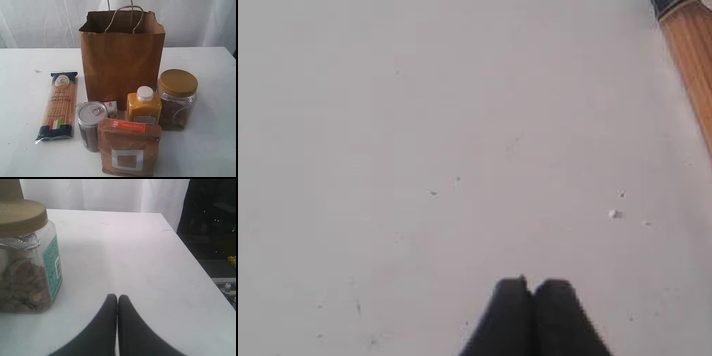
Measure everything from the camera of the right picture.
(1) I want to know how far the spot at 418,323 is from the camera. (in mm) A rough figure will do. Digits only.
Solution: 302
(2) What distance is the spot at 523,14 from the camera at (mm)? A rough figure will do. Digits only.
Solution: 490
(3) Give me the range from the camera to the spot at 615,339. (in mm) A rough figure will do. Digits only.
Solution: 298
(4) Say whether the spot at 483,109 is located less than 200 mm from the camera that shot this. Reply YES or NO.
Solution: NO
(5) Depth to the spot at 304,175, please. (in mm) A rough figure will do. Digits only.
Solution: 363
